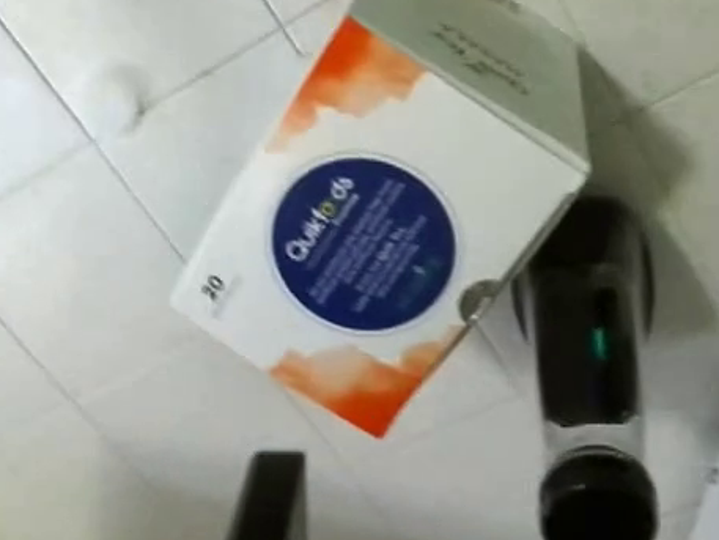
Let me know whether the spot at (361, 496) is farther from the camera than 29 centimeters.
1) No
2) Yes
2)
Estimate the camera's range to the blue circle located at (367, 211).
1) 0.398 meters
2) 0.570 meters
1)
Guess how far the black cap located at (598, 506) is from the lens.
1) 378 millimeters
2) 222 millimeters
1)
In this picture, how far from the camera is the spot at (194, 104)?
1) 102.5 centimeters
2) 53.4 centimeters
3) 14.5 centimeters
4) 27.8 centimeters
2)
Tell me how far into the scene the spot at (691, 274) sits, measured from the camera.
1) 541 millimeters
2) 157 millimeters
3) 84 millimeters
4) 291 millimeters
1)
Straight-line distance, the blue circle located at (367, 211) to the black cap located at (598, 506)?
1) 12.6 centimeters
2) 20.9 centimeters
1)
